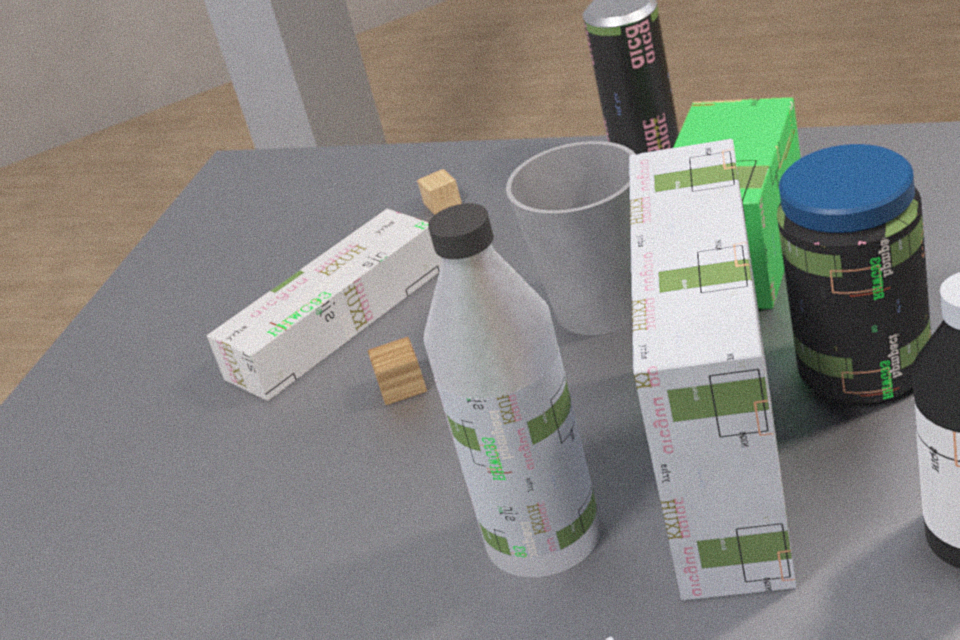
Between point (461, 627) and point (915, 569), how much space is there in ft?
0.77

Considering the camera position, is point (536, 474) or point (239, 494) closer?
point (536, 474)

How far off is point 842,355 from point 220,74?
2.99m

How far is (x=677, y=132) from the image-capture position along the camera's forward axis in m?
1.14

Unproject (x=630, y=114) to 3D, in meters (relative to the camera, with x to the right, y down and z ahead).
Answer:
(0.109, -0.149, 1.115)

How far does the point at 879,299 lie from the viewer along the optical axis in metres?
0.84

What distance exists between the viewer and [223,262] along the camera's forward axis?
1.19 meters

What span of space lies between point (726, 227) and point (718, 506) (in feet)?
0.47

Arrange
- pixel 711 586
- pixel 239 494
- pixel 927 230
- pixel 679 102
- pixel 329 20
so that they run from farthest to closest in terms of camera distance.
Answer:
pixel 679 102, pixel 329 20, pixel 927 230, pixel 239 494, pixel 711 586

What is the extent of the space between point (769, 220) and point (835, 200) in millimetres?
146

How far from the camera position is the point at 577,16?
139.99 inches

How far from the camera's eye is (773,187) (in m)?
0.98

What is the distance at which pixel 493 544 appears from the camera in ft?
2.74

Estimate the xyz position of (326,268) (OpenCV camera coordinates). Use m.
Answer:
(-0.107, -0.036, 1.073)

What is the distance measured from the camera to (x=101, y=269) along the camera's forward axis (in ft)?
10.09

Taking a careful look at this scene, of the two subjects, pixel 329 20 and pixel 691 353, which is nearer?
pixel 691 353

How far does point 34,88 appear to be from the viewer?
138.98 inches
